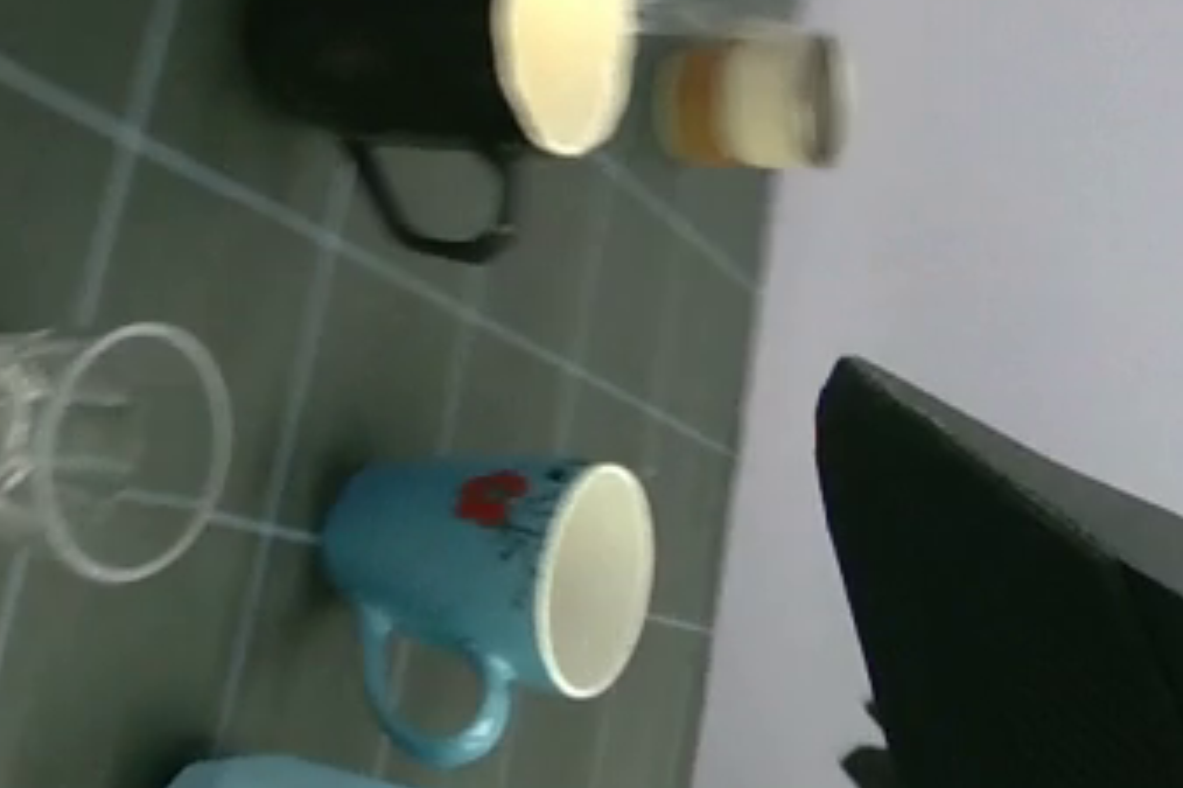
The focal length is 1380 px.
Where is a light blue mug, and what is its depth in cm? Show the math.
Position in the image: (509, 565)
Edge pixels: (488, 460), (488, 751)
Span in pixels = 751 - 460 = 291 px
Actual span ≈ 9.8 cm
Distance from the camera = focal length · actual span / span in pixels = 1380 · 9.8 / 291 = 46.5 cm
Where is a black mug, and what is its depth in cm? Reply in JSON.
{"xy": [446, 29], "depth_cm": 41.7}
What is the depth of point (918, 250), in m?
0.912
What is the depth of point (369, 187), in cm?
52.0
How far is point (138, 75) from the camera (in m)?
0.435
